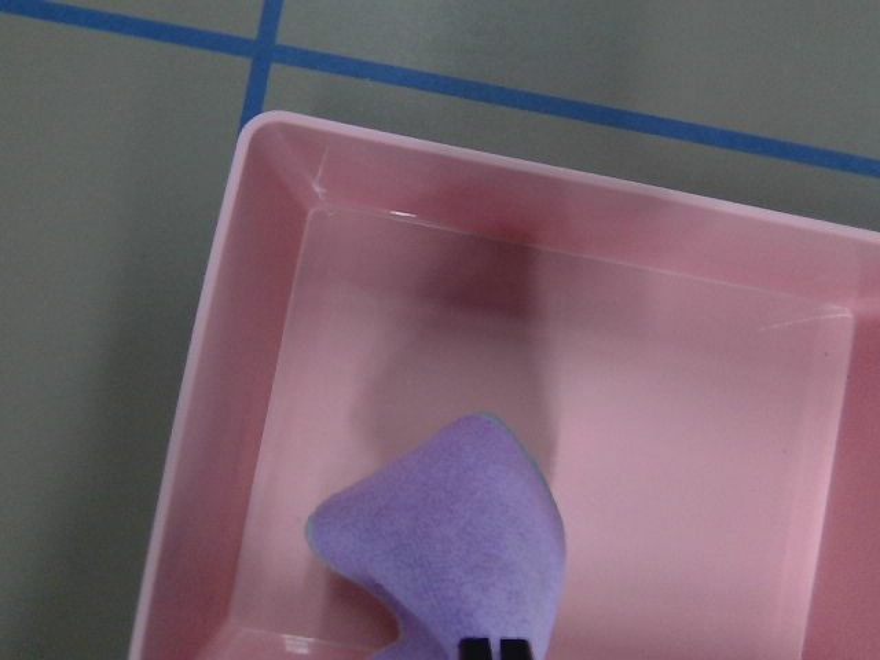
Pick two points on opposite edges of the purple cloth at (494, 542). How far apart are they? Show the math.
Real size ≈ 7.5 cm
Endpoints: (385, 604), (556, 507)
Size in pixels = √((556 - 385)² + (604 - 507)²) = 197 px
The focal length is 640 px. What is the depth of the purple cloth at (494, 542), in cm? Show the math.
Depth = focal length × real size / size in pixels = 640 × 7.5 / 197 = 24.4 cm
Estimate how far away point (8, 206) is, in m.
0.330
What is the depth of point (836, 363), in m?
0.344
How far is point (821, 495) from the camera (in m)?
0.342
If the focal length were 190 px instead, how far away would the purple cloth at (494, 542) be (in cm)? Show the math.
Depth = focal length × real size / size in pixels = 190 × 7.5 / 197 = 7.2 cm
